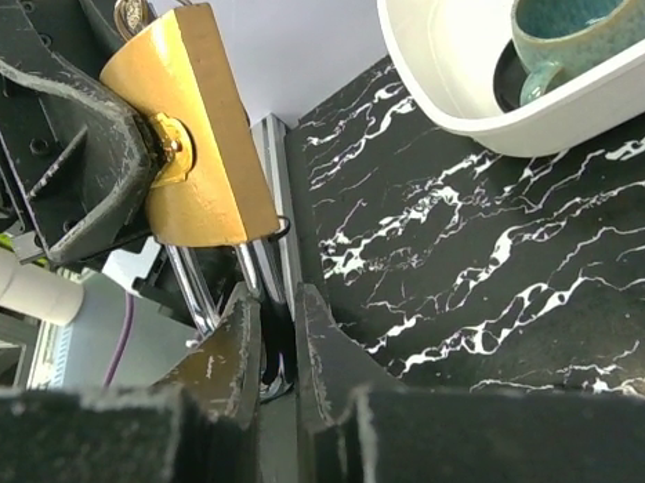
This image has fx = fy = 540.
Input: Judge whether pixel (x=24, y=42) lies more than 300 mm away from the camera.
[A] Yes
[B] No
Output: B
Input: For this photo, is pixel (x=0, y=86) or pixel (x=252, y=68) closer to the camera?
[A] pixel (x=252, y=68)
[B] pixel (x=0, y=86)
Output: B
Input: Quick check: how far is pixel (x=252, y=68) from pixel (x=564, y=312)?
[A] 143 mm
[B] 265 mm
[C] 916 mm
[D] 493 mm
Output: D
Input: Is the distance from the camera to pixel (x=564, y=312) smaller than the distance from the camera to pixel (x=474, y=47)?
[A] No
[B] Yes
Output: B
